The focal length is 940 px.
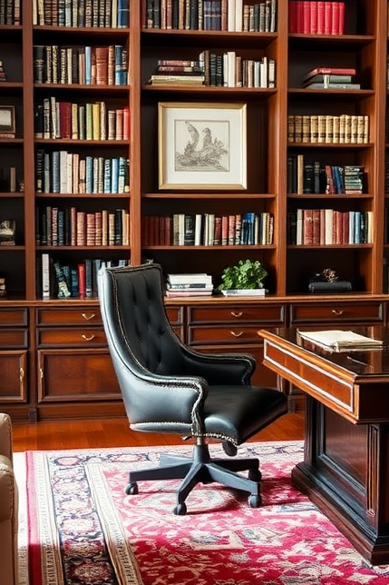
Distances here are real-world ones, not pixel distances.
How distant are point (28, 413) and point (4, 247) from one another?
3.28 feet

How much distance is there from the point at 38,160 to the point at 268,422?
2.51m

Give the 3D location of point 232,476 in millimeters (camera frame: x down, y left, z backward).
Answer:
(787, -162, -4000)

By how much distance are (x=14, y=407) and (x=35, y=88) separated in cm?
193

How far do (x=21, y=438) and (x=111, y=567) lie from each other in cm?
206

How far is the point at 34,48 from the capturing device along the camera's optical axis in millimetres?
5575

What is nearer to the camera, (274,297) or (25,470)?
(25,470)

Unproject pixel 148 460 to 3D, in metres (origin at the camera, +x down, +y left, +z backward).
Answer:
(0.83, 0.23, -4.63)

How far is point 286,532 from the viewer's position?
3.55m

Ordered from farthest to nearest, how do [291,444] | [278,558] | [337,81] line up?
1. [337,81]
2. [291,444]
3. [278,558]

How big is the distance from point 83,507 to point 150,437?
136 centimetres

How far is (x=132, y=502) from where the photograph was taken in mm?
3941

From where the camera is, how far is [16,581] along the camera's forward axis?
2840 mm

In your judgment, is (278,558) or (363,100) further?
(363,100)

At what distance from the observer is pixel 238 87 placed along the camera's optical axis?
5840 millimetres

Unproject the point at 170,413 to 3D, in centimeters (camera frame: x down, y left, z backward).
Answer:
(50, 10, -382)

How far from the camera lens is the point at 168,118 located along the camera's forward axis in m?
5.91

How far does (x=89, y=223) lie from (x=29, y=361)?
91cm

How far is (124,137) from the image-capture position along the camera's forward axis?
5741mm

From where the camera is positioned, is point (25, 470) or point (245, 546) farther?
point (25, 470)

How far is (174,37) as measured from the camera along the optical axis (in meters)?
5.91

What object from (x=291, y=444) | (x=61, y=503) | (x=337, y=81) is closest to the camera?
(x=61, y=503)

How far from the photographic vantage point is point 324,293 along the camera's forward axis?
600 centimetres
